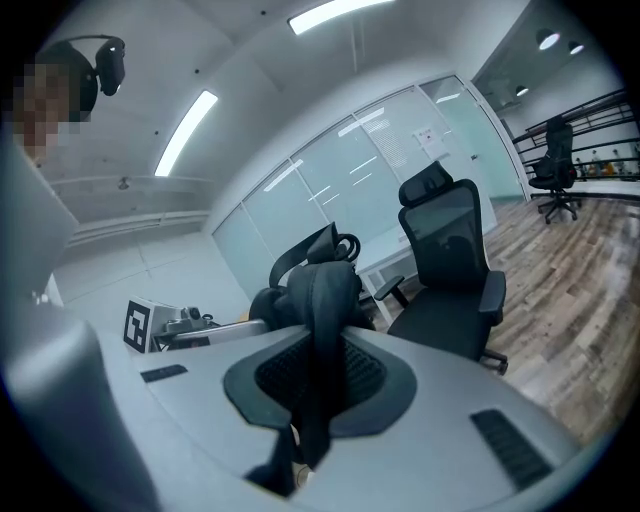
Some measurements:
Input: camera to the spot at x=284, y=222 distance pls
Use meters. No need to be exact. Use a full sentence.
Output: The image puts the spot at x=284, y=222 at a depth of 2.2 m.
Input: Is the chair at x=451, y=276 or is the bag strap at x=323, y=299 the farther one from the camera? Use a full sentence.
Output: Between the chair at x=451, y=276 and the bag strap at x=323, y=299, the more distant from the lens is the chair.
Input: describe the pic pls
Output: A fisheye view of an office with black mesh chairs, a frosted glass partition, wood-look flooring and bright ceiling lights, with black straps in the foreground and a person with a blurred face at the upper left.
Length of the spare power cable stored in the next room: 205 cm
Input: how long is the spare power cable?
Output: The spare power cable is 205 cm long.
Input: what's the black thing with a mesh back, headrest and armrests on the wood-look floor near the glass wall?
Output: an office chair
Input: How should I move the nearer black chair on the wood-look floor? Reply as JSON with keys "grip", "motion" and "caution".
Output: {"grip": "hold the backrest frame or an armrest", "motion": "push slowly so it rolls along the floor", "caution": "it may swivel, so keep clear of the table and glass wall"}
